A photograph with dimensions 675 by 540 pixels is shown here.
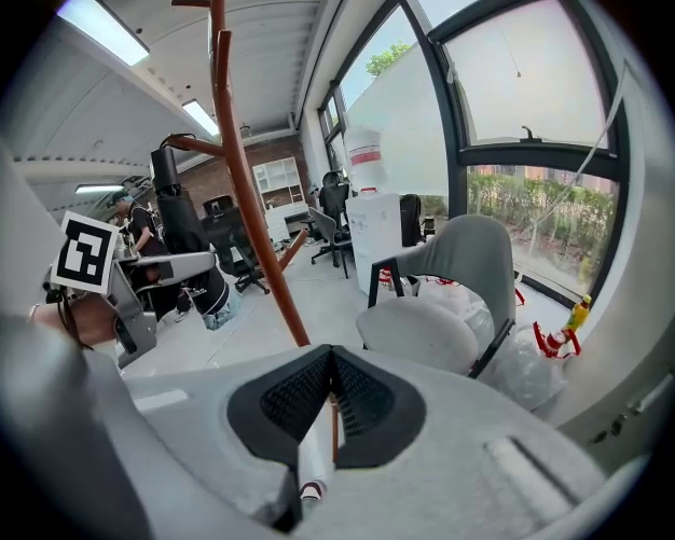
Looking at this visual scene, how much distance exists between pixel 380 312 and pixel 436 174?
112.8 centimetres

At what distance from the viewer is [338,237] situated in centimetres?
161.6

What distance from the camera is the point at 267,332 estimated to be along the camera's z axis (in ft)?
4.130

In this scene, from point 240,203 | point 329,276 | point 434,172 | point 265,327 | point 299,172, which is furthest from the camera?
point 299,172

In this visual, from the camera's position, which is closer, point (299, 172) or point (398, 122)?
point (398, 122)

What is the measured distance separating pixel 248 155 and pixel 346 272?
365.4 centimetres

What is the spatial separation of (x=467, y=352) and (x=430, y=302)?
0.288 m

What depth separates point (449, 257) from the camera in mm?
584

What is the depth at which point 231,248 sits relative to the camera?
150.7cm

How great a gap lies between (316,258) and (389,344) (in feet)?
6.672

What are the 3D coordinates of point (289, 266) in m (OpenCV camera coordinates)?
(-0.713, -0.047, 2.360)

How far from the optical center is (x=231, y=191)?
3219mm

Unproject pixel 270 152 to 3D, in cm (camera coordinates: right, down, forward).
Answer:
(-156.2, -272.9, 310.6)

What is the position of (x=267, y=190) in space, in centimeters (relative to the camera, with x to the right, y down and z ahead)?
(-161.7, -185.4, 337.2)

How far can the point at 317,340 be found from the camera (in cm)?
114.1

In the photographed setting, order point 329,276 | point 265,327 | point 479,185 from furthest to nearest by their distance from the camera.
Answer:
point 329,276, point 265,327, point 479,185

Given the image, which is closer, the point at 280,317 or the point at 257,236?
the point at 257,236

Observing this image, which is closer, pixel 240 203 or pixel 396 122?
pixel 240 203

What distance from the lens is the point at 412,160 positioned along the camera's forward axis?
1166mm

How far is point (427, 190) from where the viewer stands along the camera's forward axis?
3.832 feet

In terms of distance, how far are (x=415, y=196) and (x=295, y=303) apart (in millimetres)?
1479

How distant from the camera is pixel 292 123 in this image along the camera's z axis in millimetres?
2764

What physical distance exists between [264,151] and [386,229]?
3755 mm
